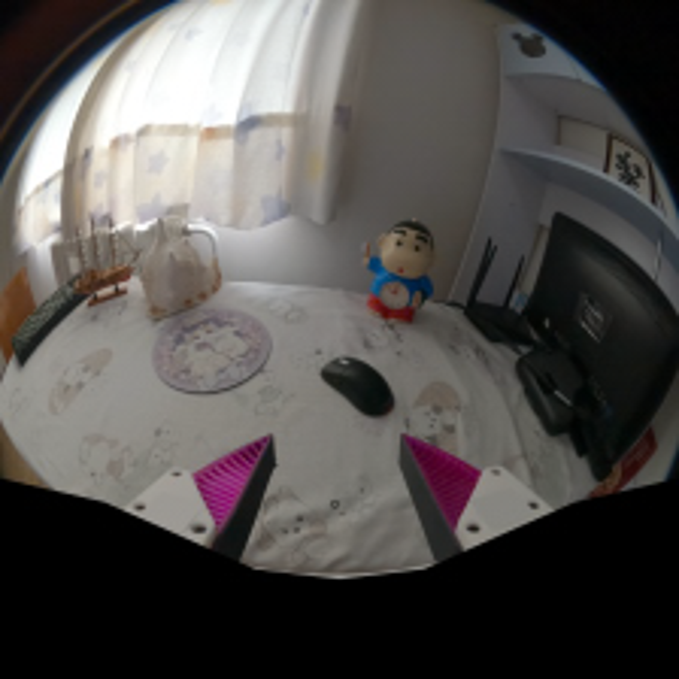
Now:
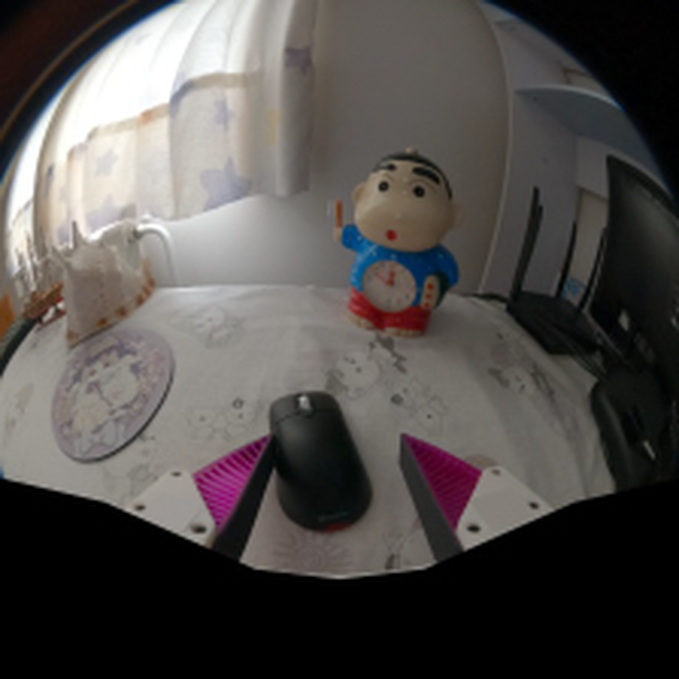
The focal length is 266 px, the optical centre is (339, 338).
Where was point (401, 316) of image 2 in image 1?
[399, 312]
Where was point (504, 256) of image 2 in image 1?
[469, 274]
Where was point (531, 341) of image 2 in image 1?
[479, 332]
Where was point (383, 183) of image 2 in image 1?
[399, 241]
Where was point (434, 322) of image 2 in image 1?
[417, 316]
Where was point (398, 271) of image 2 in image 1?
[400, 287]
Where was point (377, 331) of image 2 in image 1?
[385, 319]
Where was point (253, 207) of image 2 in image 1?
[289, 225]
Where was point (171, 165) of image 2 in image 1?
[234, 184]
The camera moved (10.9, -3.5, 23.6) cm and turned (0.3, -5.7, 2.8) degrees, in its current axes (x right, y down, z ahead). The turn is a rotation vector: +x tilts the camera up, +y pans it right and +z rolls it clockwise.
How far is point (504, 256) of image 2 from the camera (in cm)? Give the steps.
In image 1: (469, 274)
Lens distortion: too large to triangulate
Estimated depth ~ 55.8 cm
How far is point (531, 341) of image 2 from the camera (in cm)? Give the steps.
In image 1: (479, 332)
Lens distortion: too large to triangulate
Estimated depth ~ 34.8 cm
